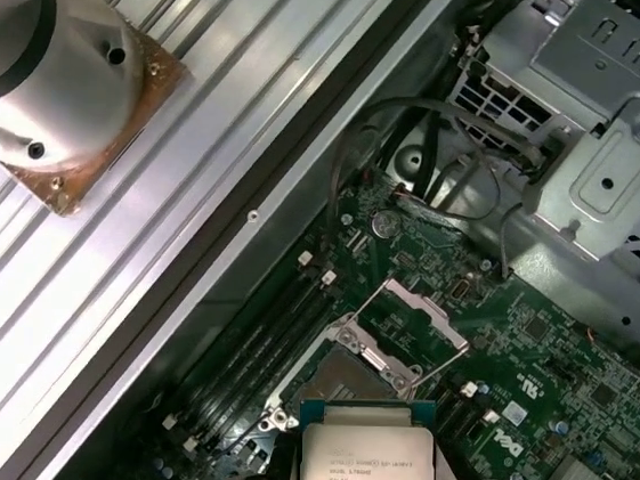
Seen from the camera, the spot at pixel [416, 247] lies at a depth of 320 millimeters.
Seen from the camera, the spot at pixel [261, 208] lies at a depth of 176 millimeters.
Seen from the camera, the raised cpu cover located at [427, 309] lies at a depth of 264 millimeters.
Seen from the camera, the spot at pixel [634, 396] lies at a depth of 300 millimeters.
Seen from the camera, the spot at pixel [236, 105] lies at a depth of 366 millimeters.
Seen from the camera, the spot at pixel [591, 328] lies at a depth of 289 millimeters.
